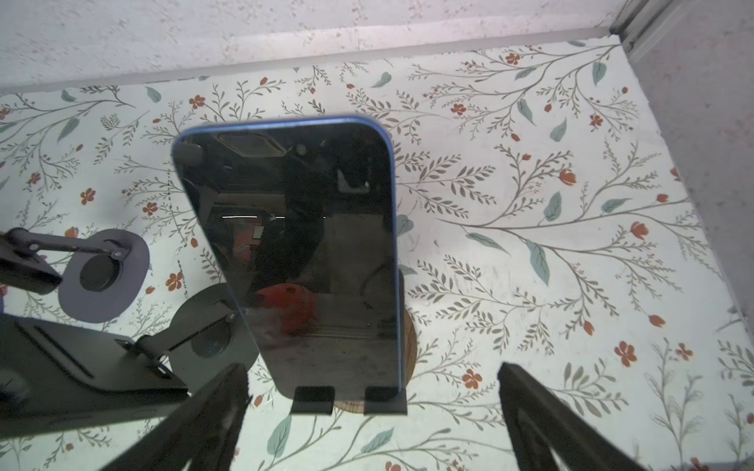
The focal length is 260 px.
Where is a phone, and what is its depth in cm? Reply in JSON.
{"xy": [289, 187], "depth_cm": 8.7}
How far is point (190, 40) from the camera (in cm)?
32.6
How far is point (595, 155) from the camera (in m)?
0.268
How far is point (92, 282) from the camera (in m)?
0.248
